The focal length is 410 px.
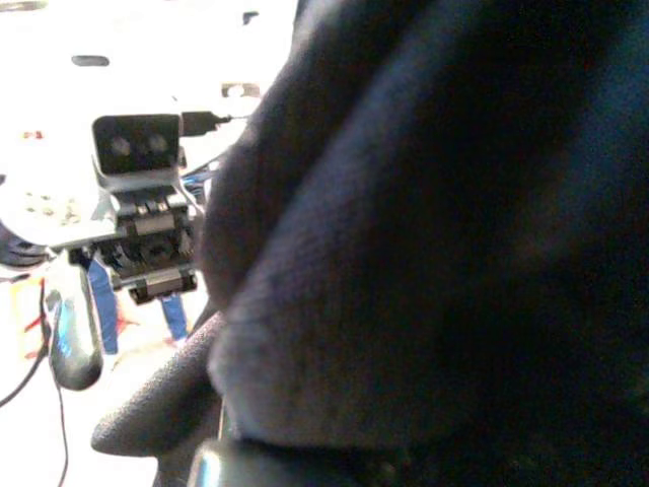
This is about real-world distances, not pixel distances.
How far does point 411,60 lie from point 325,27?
0.01 meters

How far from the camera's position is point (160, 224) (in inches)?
7.91

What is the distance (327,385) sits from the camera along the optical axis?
62 millimetres

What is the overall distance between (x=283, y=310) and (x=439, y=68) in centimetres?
3.8

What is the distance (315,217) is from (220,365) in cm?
2.7

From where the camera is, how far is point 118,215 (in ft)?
0.63

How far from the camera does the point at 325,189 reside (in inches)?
2.19

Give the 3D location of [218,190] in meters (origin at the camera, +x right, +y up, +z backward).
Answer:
(-0.015, 0.007, -0.059)

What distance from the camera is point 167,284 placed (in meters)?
0.21

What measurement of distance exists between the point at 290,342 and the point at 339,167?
0.082 ft

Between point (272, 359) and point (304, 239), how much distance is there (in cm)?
1.8

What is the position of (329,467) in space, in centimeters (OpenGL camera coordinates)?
(0.1, -3.4, -6.2)

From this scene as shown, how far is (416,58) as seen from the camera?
0.05m

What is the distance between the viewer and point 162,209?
0.20 m

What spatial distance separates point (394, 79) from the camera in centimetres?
5.4

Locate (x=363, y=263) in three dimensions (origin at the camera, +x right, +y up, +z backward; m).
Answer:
(0.005, -0.003, -0.053)

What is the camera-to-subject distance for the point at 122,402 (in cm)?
9.7

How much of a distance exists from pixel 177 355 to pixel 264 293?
5.1 centimetres
